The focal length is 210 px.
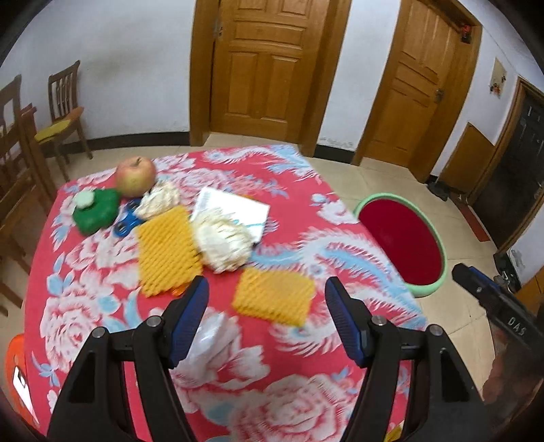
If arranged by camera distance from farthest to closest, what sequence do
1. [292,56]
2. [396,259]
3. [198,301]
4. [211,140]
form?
[211,140]
[292,56]
[396,259]
[198,301]

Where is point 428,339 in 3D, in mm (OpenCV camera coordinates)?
(61, 44, 53)

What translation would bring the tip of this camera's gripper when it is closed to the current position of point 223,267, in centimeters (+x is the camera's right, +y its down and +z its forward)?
(-4.7, 0.8, 7.5)

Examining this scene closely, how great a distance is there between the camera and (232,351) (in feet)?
0.575

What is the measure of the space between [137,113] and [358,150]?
5.935ft

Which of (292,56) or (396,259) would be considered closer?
(396,259)

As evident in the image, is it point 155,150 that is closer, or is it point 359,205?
point 359,205

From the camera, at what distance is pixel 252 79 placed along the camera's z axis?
133.6cm

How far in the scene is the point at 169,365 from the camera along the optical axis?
0.058m

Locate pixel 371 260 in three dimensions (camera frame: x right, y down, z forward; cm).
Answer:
(14.5, 5.1, 27.2)

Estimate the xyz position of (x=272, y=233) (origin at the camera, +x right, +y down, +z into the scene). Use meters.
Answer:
(0.004, 0.011, 0.284)

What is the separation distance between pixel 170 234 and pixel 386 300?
270 mm

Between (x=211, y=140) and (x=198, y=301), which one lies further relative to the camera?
(x=211, y=140)

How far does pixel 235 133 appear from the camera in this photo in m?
1.683

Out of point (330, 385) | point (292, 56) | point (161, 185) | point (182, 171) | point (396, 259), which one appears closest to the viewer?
point (330, 385)

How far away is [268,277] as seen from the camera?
220 mm

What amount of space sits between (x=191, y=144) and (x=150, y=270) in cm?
153.8

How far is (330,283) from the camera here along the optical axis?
0.336 ft

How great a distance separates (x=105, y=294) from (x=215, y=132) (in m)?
1.768

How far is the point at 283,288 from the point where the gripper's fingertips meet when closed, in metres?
0.089

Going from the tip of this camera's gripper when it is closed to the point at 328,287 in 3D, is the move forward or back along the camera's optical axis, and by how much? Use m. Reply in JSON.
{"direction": "back", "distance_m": 0.026}

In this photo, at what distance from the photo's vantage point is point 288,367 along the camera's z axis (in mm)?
170

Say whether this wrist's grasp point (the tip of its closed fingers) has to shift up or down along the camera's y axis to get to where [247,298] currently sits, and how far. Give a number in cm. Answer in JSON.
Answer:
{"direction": "down", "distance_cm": 3.9}

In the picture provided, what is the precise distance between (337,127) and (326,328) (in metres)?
1.545

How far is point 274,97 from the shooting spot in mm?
1442

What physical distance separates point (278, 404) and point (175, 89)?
1645mm

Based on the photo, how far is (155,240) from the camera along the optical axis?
20.1 cm
